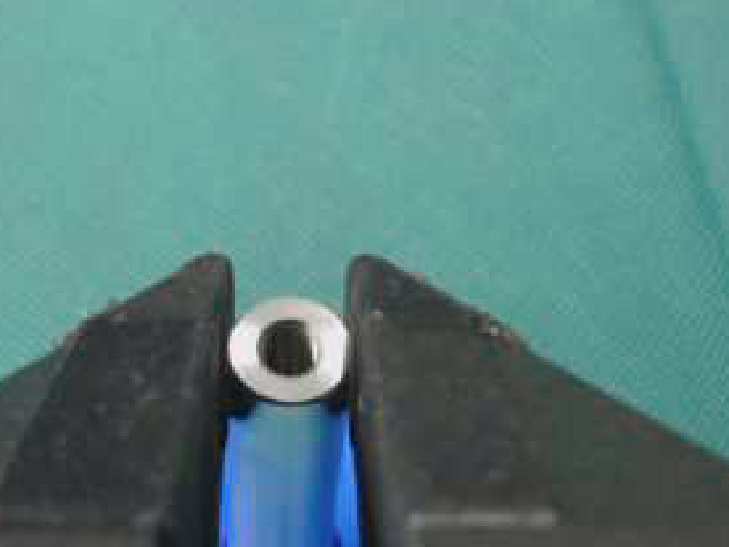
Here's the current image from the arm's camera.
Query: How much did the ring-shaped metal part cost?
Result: Can't tell from the photo
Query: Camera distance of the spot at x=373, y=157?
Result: Around 27.9 cm
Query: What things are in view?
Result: Two black gripper fingers, a silvery metal ring-shaped part, something bright blue between the fingers, and a green-blue surface.
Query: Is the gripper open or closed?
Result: Partly open, with a gap between its fingers
